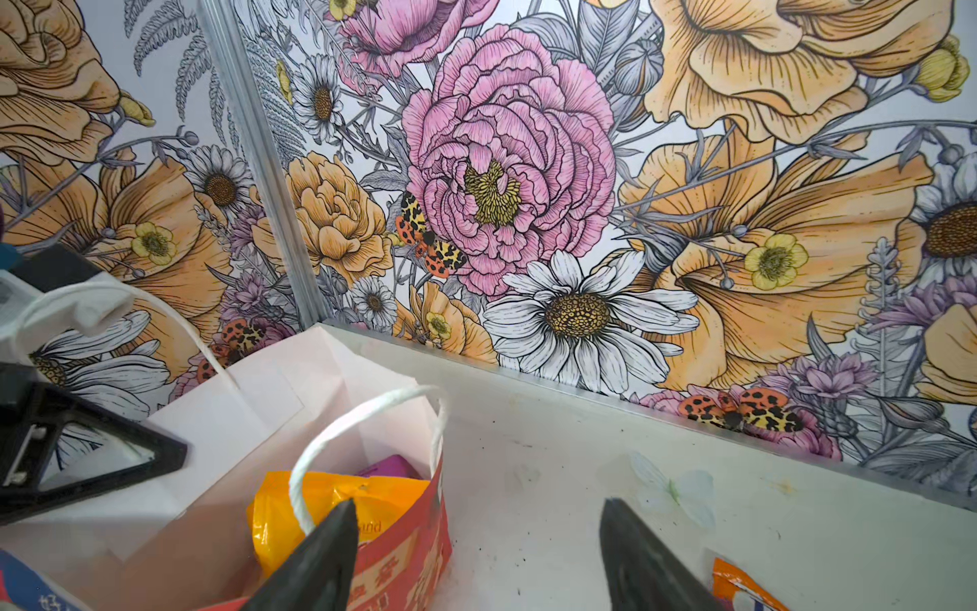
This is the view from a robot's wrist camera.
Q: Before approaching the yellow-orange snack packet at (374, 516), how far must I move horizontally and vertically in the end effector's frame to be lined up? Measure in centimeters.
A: 7.0 cm left and 13.0 cm down
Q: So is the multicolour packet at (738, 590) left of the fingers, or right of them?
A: Right
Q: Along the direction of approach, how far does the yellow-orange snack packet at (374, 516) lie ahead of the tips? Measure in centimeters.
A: About 9.4 cm
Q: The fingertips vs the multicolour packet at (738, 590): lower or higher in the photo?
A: Higher
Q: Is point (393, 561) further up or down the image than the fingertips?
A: Down
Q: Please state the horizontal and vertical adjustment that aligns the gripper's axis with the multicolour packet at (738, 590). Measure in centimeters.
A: 25.7 cm right and 28.0 cm down
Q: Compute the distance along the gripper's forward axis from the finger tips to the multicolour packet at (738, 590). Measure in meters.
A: About 0.124 m
